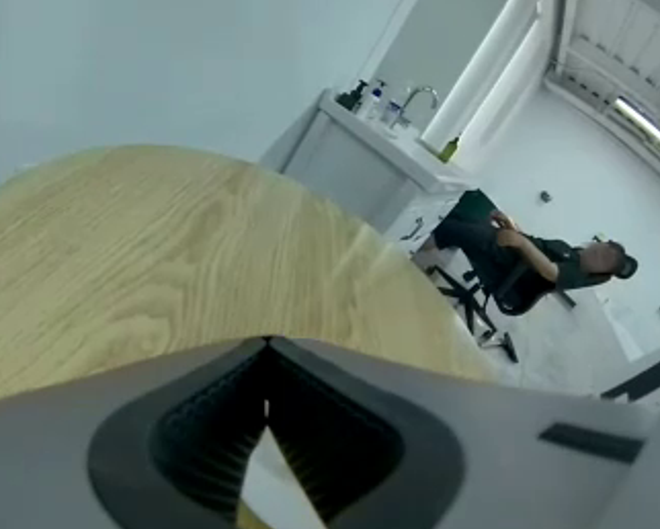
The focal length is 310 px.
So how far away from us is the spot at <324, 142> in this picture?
Somewhere near 1007 millimeters.
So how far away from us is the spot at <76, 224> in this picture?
Somewhere near 211 millimeters.
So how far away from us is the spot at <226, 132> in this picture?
Somewhere near 799 millimeters.
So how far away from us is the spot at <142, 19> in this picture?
Somewhere near 408 millimeters.
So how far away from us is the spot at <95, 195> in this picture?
Somewhere near 243 millimeters.
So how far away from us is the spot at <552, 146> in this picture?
Somewhere near 4383 millimeters.
